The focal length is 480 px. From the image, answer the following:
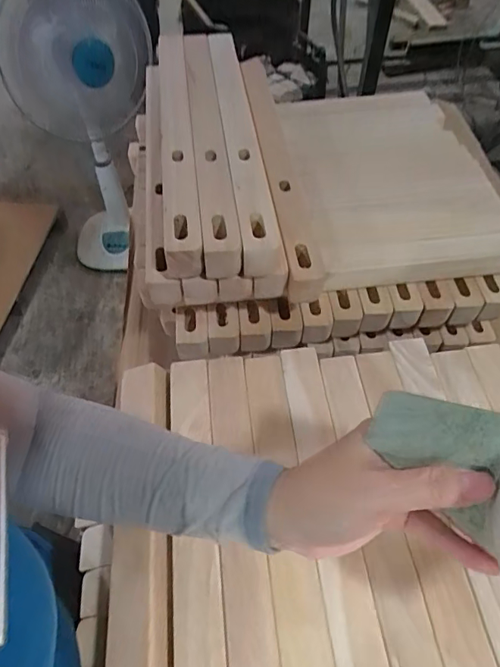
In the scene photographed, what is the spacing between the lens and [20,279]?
173.8 cm

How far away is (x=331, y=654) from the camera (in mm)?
301

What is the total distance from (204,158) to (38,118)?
1.025 m

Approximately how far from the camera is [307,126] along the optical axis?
0.713m

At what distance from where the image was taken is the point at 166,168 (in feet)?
1.590

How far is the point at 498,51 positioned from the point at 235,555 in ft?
8.419

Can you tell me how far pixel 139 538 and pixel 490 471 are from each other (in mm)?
239

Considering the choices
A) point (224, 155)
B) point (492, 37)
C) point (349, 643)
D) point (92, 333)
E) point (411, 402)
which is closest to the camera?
point (411, 402)

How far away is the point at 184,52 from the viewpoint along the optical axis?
0.597m

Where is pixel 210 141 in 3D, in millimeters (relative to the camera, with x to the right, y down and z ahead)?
(-42, -202, 500)

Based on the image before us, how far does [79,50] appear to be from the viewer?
122.0 centimetres

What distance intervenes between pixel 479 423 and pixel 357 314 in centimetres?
28.3

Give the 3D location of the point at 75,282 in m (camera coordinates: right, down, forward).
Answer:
(-0.622, -0.182, 1.694)

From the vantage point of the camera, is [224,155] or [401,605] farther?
[224,155]

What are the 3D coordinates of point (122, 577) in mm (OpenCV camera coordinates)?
(-91, 173, 338)

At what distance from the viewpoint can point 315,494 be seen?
244 millimetres

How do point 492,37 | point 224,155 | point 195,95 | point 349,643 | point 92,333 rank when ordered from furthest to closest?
point 492,37, point 92,333, point 195,95, point 224,155, point 349,643

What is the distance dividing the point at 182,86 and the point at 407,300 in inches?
14.33

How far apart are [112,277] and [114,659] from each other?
156.4 centimetres

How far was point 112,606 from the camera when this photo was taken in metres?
0.332

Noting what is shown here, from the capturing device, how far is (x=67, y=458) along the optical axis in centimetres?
31.0

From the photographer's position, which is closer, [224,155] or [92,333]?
[224,155]

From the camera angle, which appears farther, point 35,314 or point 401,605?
point 35,314
